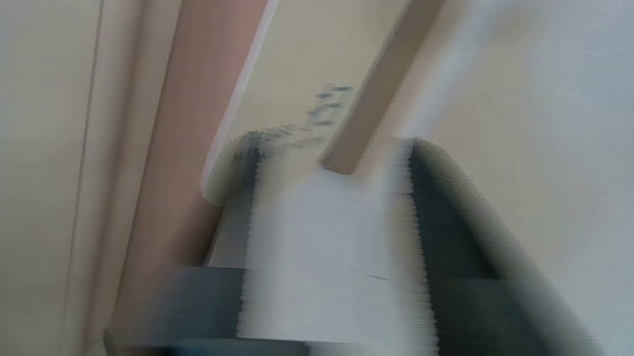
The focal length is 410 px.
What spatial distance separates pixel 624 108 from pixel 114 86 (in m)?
0.567

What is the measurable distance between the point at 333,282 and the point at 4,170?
0.519 m

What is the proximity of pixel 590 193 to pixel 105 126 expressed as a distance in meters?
0.591

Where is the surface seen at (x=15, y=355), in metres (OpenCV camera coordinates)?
(-0.571, 0.337, 0.753)

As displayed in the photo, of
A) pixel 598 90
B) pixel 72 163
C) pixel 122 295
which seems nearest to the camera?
pixel 598 90

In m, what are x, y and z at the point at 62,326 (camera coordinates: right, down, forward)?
(-0.495, 0.289, 0.778)

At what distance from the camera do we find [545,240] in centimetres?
15.8

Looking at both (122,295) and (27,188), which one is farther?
(122,295)

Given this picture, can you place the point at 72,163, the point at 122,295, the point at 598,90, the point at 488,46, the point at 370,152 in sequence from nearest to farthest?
the point at 598,90
the point at 488,46
the point at 370,152
the point at 72,163
the point at 122,295

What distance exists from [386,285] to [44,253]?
643mm

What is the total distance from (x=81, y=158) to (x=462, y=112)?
56.9 centimetres

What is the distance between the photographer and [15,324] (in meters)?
0.705

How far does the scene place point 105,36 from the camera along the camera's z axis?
49.8cm

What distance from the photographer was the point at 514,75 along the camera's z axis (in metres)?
0.169

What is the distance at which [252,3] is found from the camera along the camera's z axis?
0.384 m

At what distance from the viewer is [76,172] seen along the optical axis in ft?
1.947

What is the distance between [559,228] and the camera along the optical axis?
15.4cm

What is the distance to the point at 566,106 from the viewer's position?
15.1 centimetres

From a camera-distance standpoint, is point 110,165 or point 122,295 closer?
point 110,165

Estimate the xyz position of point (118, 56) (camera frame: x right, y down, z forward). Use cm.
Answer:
(-26.1, -16.0, 52.4)

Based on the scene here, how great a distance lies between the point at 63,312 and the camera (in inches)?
29.71
